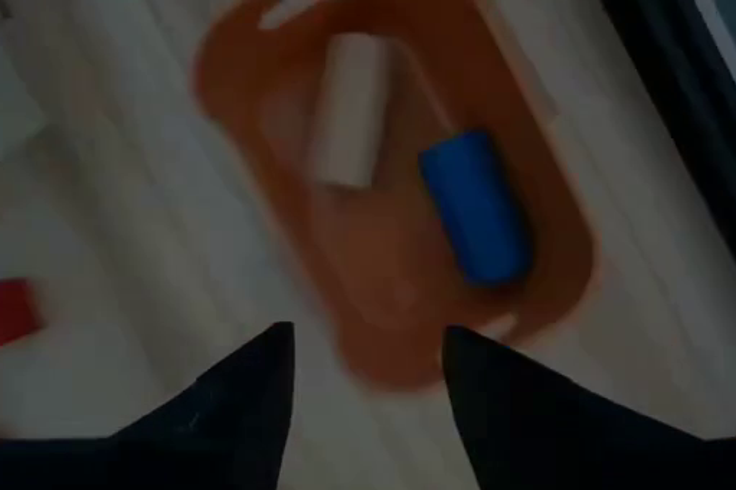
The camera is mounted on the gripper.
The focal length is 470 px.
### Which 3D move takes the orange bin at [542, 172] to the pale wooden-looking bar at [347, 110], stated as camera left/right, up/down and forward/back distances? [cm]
left 8.0 cm, up 2.6 cm, forward 0.3 cm

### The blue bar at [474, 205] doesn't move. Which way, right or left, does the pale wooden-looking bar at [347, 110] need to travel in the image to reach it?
right

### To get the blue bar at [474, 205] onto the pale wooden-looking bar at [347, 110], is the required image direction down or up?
up

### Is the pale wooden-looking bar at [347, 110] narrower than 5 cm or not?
yes

